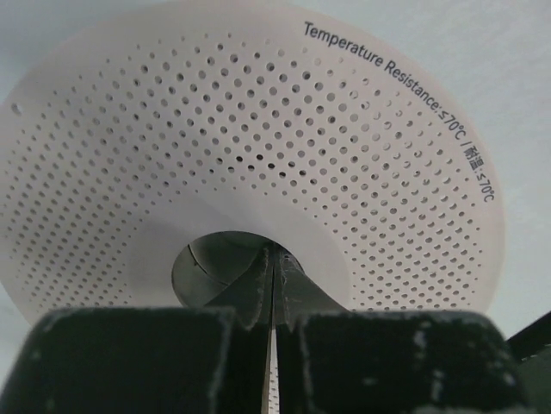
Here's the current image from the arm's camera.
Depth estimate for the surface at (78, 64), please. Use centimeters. Looks like 11.9 cm.
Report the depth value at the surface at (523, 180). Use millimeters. 177 mm or so.
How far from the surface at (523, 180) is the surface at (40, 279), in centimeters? Around 24.8 cm.
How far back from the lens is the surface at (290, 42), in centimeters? Around 11.2 cm.
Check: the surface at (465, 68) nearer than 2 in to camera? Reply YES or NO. NO
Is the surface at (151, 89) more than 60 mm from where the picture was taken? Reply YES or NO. YES
